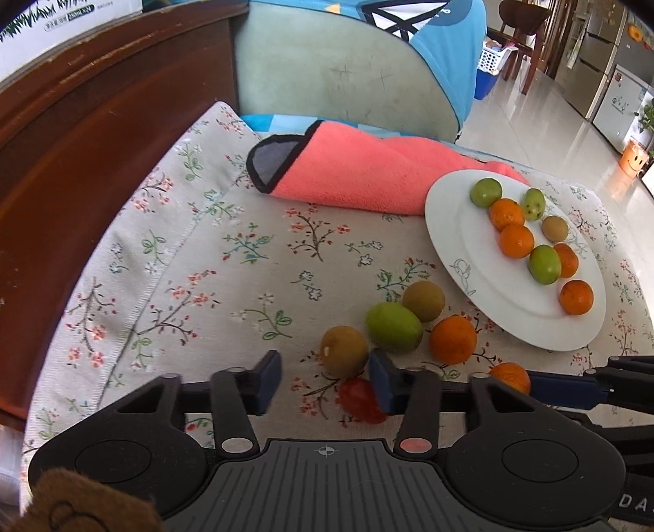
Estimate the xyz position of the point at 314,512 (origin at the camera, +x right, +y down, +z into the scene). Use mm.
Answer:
(-2, 39, 42)

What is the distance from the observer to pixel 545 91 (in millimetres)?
2033

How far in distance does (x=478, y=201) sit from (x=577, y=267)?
0.116m

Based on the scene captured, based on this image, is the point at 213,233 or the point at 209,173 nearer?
the point at 213,233

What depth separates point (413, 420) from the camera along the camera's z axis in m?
0.070

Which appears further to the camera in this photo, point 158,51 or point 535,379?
point 158,51

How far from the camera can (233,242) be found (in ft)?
0.763

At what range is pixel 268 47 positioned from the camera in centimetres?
30.6

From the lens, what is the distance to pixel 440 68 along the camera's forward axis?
0.933ft

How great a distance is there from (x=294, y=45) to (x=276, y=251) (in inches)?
11.34

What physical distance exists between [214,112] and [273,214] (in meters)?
0.160

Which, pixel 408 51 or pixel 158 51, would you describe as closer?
pixel 158 51

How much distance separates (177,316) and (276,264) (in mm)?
81

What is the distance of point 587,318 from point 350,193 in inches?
9.43

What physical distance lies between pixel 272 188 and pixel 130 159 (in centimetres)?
12.8

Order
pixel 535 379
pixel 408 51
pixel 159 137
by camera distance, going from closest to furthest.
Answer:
1. pixel 535 379
2. pixel 159 137
3. pixel 408 51

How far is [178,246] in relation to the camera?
0.229 m

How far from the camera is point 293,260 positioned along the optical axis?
0.221 meters

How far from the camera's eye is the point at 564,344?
0.177 m

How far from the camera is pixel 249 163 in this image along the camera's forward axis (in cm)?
29.7

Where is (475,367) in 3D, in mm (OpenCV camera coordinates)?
(98, 56, 181)

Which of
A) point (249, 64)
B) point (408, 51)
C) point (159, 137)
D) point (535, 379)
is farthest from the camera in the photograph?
point (249, 64)

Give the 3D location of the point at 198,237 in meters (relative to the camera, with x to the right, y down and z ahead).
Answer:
(-0.108, -0.038, 0.236)
